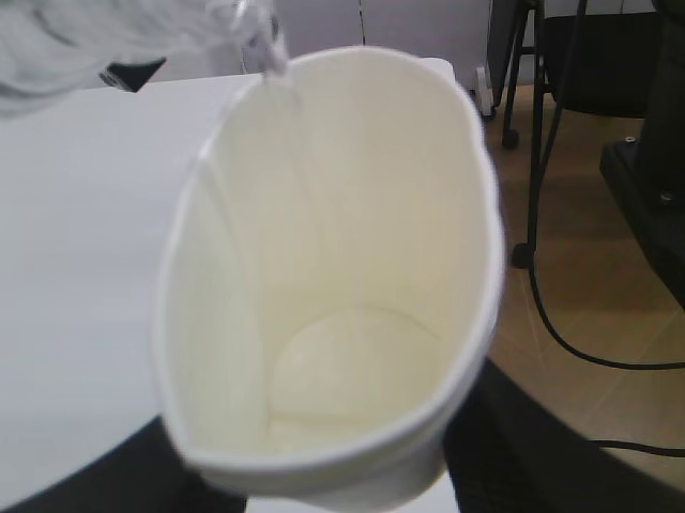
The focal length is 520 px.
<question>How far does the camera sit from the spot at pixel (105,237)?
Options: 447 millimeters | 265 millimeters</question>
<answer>447 millimeters</answer>
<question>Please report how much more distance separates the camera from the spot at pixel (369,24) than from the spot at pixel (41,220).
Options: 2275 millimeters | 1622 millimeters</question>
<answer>1622 millimeters</answer>
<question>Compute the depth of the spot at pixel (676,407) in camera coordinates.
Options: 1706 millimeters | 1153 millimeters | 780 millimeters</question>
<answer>1153 millimeters</answer>
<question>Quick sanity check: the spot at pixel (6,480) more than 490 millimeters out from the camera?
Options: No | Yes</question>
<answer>No</answer>
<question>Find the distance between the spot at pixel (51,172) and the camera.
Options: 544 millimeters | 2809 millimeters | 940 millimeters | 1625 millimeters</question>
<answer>544 millimeters</answer>
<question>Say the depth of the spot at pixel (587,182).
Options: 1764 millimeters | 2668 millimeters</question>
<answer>1764 millimeters</answer>
